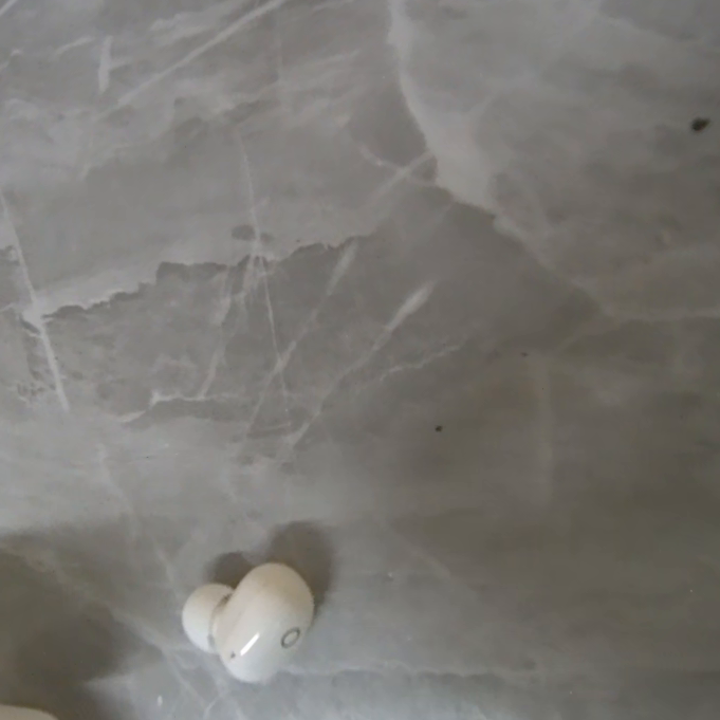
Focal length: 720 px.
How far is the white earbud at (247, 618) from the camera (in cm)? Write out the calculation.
True size ≈ 2.0 cm
Edge pixels: (218, 654), (289, 568)
Size in the image = √((289 − 218)² + (654 − 568)²) = 112 px
Distance = focal length × true size ÷ size in the image = 720 × 2.0 ÷ 112 = 12.9 cm
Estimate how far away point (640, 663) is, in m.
0.120
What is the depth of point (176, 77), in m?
0.150
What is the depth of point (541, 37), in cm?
12.4
